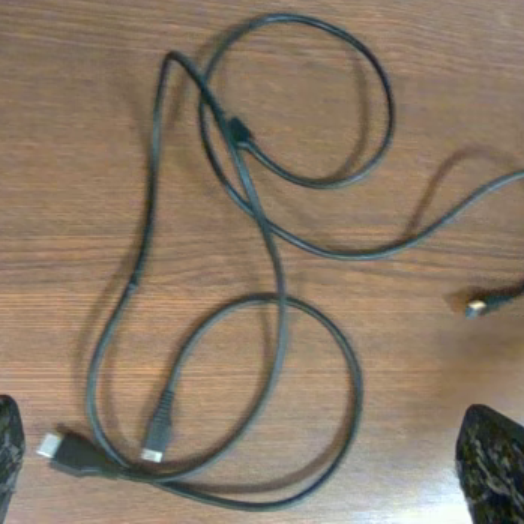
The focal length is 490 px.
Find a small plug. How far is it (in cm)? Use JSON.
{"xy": [161, 424], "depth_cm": 32.2}
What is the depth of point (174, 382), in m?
0.33
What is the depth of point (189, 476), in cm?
32.7
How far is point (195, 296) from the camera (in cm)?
34.4
